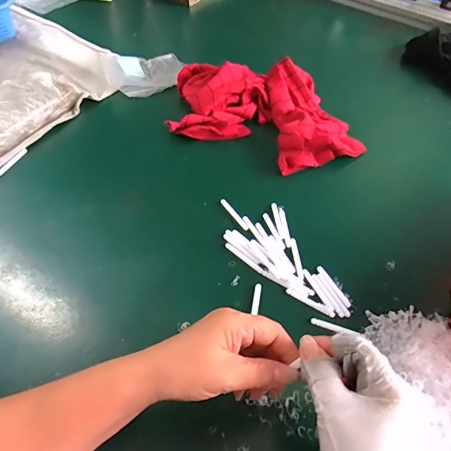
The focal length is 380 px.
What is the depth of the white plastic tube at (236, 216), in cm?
51.8
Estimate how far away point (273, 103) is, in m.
0.588
